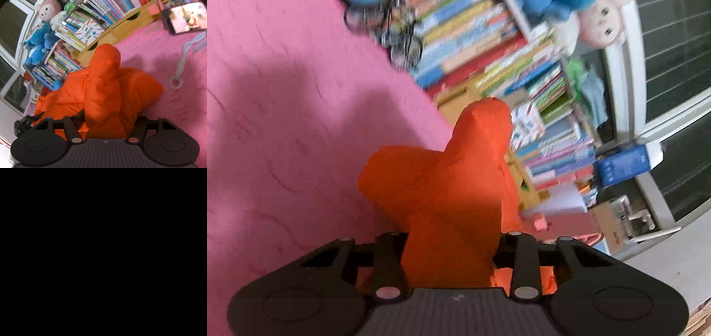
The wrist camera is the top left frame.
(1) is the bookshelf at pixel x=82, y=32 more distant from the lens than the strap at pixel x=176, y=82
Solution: Yes
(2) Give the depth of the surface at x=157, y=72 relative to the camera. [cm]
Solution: Roughly 16.2 centimetres
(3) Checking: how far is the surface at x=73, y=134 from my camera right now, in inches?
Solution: Roughly 2.5 inches
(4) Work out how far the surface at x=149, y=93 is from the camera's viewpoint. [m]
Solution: Roughly 0.119 metres
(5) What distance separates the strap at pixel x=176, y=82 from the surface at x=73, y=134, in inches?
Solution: Roughly 6.0 inches
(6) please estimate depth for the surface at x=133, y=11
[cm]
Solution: Roughly 28.3 centimetres
